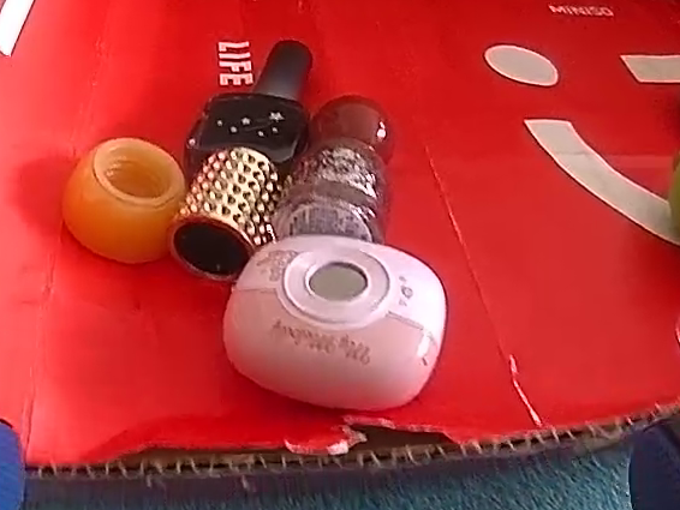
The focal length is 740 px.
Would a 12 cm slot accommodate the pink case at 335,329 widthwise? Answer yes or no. yes
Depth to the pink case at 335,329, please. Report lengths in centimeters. 16.2 cm
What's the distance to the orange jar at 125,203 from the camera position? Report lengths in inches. 7.6 in
